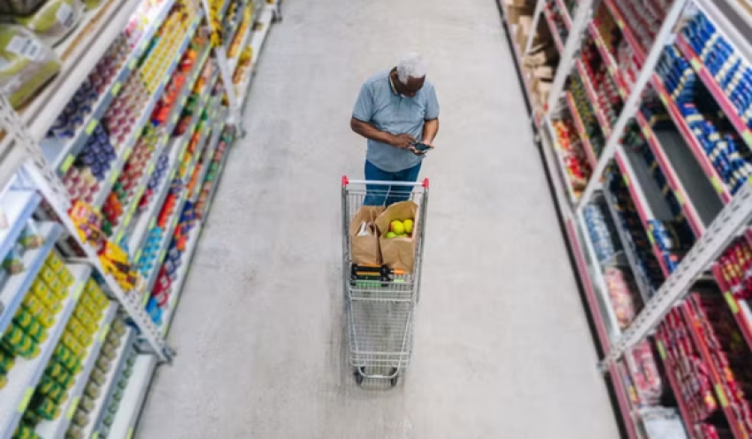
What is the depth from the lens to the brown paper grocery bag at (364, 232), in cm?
255.5
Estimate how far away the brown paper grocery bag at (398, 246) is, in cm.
251.8
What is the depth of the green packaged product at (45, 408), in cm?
234.0
